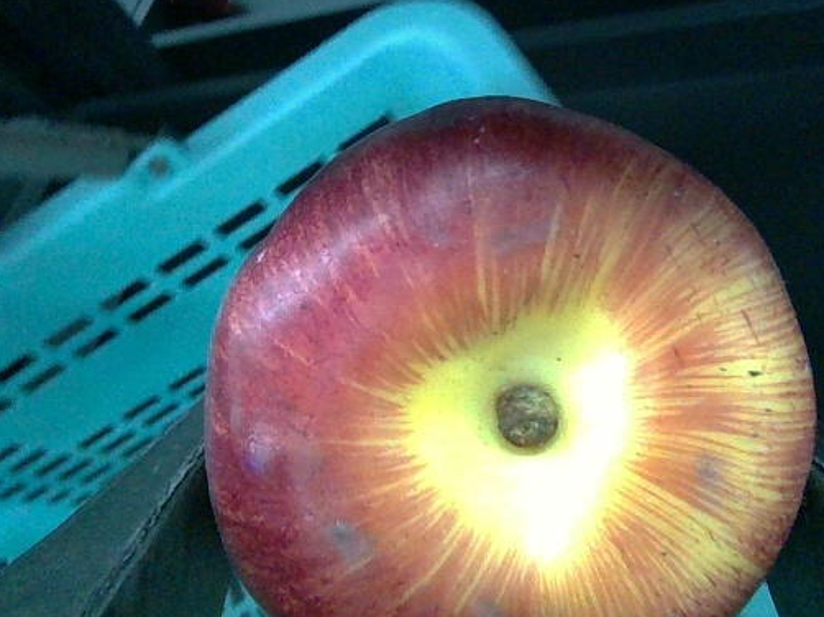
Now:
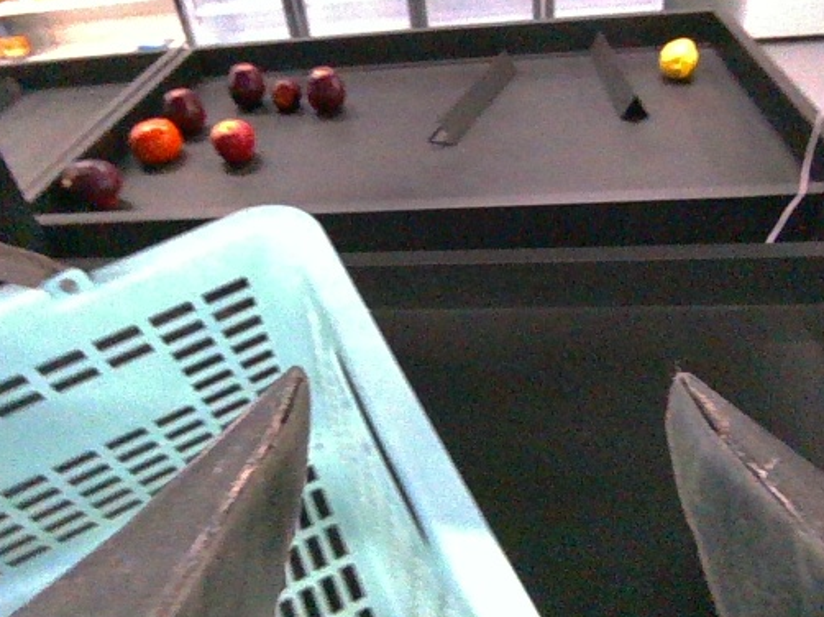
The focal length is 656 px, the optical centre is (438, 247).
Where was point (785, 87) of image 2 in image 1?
out of view
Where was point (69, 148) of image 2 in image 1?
out of view
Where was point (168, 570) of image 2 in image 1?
on the gripper
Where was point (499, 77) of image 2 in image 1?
out of view
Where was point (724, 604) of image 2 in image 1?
on the gripper
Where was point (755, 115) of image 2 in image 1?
out of view
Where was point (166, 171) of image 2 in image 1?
out of view
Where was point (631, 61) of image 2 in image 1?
out of view
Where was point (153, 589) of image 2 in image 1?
on the gripper
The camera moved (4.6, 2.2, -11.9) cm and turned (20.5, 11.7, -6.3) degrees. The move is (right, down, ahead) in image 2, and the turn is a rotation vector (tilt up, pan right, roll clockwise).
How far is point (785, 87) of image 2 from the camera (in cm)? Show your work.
Match in image 1: out of view, so can't triangulate
Estimated depth ≈ 102.9 cm
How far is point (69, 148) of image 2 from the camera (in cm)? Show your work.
Match in image 1: out of view, so can't triangulate
Estimated depth ≈ 106.4 cm
